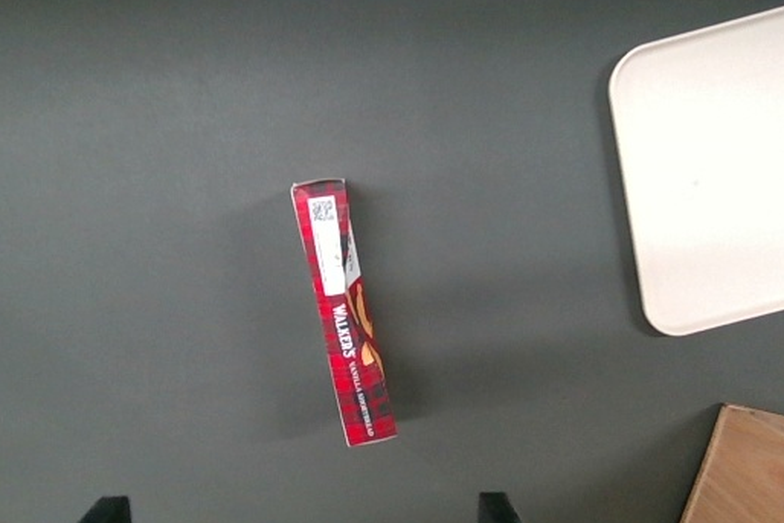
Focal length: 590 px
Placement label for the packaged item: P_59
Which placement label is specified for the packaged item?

P_59

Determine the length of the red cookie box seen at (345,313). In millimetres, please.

212

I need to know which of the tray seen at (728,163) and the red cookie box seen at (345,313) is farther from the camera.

tray

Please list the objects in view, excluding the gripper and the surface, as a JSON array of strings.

["red Walker's shortbread box", "cream tray", "wooden object"]

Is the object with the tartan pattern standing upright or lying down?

Lying down

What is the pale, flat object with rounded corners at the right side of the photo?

A cream tray

